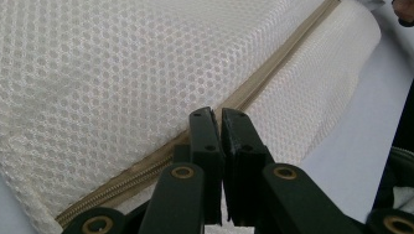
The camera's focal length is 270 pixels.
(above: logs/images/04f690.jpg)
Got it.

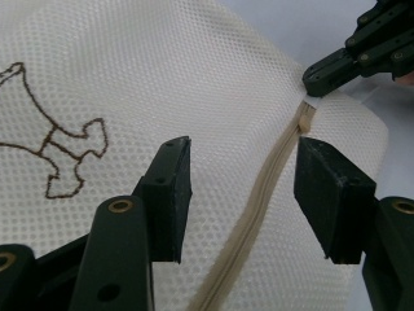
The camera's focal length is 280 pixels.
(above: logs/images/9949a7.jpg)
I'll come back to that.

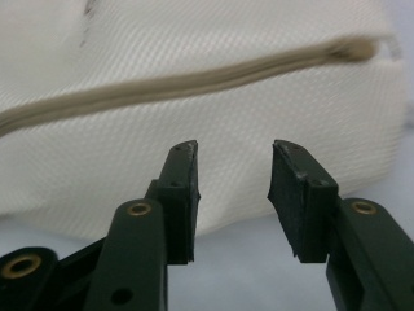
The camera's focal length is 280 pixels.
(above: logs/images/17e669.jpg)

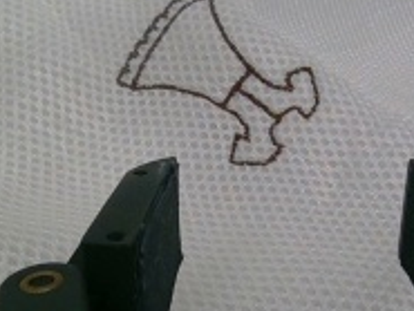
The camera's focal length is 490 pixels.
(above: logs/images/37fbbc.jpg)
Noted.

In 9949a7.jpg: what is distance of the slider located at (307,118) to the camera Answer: approx. 0.227 meters
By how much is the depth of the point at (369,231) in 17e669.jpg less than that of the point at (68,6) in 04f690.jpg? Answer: 0.066 meters
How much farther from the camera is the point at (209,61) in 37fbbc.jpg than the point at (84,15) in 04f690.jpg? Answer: 0.064 meters
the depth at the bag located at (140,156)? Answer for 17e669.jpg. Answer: approx. 0.163 meters
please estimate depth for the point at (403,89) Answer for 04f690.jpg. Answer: approx. 0.380 meters
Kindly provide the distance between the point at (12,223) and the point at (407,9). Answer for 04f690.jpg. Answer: approx. 0.425 meters
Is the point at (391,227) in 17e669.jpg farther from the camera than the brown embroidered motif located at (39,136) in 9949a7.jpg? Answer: no
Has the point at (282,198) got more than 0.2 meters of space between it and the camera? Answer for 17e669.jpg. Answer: no
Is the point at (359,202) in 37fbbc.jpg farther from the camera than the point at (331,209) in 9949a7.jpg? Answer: yes
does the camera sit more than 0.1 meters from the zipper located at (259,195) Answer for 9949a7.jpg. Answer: yes
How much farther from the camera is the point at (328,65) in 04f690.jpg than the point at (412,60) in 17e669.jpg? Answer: 0.056 meters
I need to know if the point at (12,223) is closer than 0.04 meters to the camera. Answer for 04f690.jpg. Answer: no
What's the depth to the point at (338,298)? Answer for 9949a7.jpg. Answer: approx. 0.167 meters
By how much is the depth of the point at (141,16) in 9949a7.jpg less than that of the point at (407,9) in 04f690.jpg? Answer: 0.116 meters
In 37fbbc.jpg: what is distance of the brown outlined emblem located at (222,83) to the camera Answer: approx. 0.196 meters
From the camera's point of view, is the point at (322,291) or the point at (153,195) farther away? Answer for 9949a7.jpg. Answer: the point at (322,291)
